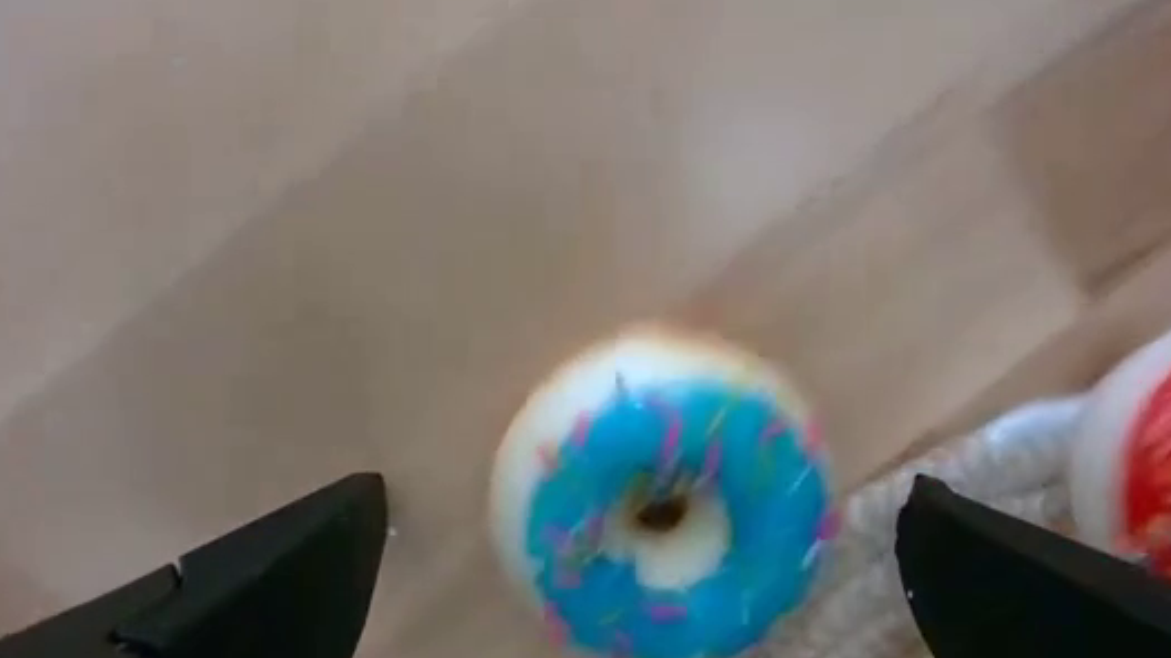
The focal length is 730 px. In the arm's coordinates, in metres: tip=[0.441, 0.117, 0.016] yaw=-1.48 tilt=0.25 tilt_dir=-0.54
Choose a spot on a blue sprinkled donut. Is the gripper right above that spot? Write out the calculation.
Blue sprinkled donut: at (665, 518)
Going straight down, the gripper lands at: (652, 517)
Gap right in the picture ≈ 0.002 m
Gap up in the picture ≈ 0.000 m
Picture right, in the arm's axes = (cos(yaw), sin(yaw)) = (cos(-1.48), sin(-1.48)) = (0.091, -0.996)
Picture up, in the arm's axes = (-sin(yaw), cos(yaw)) = (0.996, 0.091)
Move = gap right × picture right + gap up × picture up = 0.002 × (0.091, -0.996) + 0.000 × (0.996, 0.091) = (0.000, -0.002) m
New position = tip + move = (0.441, 0.117) + (0.000, -0.002) = (0.441, 0.115) m
Distance to move = √(0.000² + (-0.002)²) = 0.002 m
Lined up (within 0.02 m)? 0.002 < 0.02, so yes
